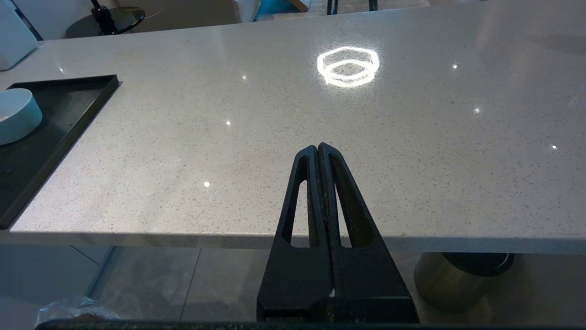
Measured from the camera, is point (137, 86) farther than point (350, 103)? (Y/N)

Y

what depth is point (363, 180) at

Approx. 371 millimetres

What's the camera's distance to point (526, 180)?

Approx. 347 millimetres

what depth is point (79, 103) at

Approx. 560 millimetres

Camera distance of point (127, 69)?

Approx. 641 millimetres

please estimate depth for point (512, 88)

Approx. 455 millimetres

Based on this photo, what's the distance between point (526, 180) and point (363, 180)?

Approx. 192 millimetres

